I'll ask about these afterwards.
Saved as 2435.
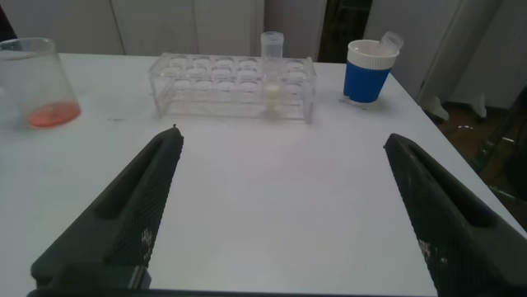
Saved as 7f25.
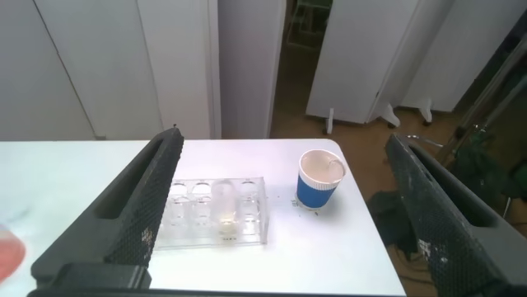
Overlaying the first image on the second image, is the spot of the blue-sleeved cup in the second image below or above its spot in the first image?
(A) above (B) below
(B) below

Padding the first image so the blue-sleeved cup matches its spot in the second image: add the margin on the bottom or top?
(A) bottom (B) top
(B) top

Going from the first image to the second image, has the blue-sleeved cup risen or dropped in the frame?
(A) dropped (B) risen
(A) dropped

